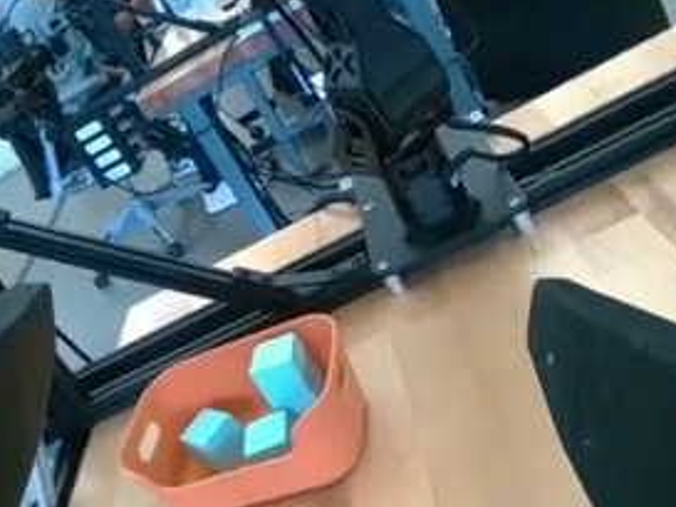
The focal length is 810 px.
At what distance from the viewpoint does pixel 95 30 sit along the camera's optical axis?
2.106 metres

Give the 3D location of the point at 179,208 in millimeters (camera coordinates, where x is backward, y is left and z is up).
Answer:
(-3322, 674, 189)

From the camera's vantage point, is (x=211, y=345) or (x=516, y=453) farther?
(x=211, y=345)

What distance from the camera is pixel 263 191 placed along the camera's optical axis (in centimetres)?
202.7

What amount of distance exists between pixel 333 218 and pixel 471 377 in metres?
0.298

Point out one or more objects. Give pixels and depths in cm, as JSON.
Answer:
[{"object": "orange bin", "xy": [229, 481], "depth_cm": 49.2}]

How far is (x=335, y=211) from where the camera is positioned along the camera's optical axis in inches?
30.92

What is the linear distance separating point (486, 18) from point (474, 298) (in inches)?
83.84

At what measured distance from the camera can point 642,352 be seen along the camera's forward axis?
8.8 centimetres

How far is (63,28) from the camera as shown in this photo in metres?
2.127

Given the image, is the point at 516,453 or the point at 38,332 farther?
the point at 516,453

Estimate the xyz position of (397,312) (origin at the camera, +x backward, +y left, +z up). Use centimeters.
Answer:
(-60.8, -4.1, -4.2)

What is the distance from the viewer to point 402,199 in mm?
629

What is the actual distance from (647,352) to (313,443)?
0.401m

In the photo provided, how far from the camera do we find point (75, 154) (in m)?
2.047

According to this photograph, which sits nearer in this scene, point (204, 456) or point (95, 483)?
point (204, 456)

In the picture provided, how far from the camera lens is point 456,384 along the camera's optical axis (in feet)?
1.688

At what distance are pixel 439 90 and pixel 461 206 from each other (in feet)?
0.300
